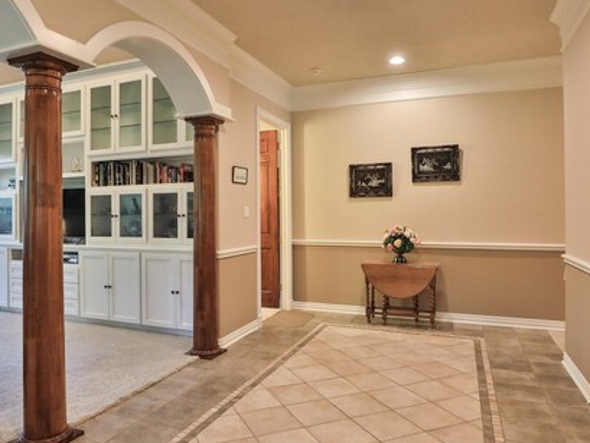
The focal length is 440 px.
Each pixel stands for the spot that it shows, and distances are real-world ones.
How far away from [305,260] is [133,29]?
3354 millimetres

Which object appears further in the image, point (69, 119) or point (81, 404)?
point (69, 119)

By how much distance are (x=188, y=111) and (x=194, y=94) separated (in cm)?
16

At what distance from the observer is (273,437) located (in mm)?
2295

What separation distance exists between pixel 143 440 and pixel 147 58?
2.47m

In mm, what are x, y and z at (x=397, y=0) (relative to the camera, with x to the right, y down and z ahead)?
(694, -1519, 3061)

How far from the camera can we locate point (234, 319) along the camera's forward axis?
4.00 metres

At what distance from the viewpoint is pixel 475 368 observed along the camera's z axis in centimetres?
337

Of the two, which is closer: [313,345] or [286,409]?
[286,409]

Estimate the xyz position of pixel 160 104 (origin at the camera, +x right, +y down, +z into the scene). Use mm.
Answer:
(-1273, -1103, 4069)

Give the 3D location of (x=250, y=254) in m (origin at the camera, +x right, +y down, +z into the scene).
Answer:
(-0.45, 0.32, 4.30)

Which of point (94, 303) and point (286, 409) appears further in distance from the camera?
point (94, 303)

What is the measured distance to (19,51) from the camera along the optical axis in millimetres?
2007

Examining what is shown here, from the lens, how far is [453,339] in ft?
13.5

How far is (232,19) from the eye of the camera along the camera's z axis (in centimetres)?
328

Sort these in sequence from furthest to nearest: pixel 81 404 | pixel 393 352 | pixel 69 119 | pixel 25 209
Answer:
pixel 69 119
pixel 393 352
pixel 81 404
pixel 25 209

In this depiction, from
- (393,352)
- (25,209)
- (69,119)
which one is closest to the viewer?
(25,209)

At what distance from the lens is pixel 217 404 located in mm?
2652

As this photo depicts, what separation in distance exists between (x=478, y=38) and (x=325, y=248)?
2.64m

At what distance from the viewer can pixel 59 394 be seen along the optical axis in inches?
85.0

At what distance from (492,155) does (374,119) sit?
1.26 metres

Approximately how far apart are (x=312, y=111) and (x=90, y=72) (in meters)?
2.44

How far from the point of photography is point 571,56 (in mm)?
3143
